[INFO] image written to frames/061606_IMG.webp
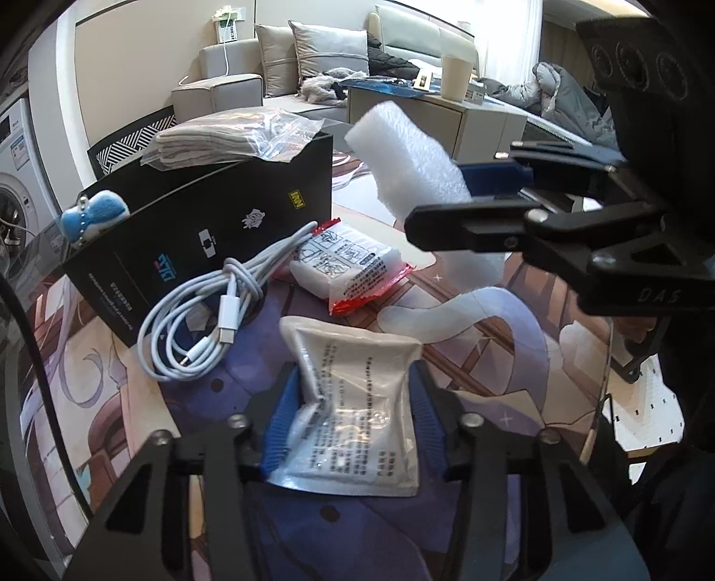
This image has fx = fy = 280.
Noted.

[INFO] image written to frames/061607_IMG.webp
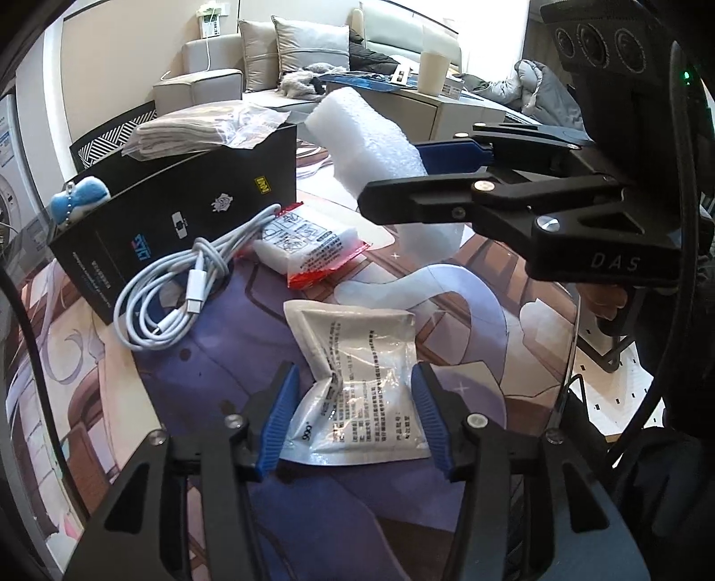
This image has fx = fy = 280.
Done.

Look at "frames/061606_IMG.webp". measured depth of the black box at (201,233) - 13.2 cm
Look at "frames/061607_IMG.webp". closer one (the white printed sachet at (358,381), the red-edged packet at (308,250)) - the white printed sachet
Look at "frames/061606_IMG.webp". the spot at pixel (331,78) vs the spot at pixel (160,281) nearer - the spot at pixel (160,281)
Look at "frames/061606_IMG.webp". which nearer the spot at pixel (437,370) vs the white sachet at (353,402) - the white sachet at (353,402)
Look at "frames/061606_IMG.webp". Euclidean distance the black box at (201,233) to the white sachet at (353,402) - 11.9 cm
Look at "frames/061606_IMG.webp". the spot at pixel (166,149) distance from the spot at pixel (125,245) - 8.1 cm
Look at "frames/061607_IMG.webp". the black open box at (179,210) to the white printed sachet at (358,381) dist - 14.1 cm
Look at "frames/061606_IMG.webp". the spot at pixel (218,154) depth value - 13.2 cm
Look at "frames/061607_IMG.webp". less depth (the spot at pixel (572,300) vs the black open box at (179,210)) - the black open box at (179,210)
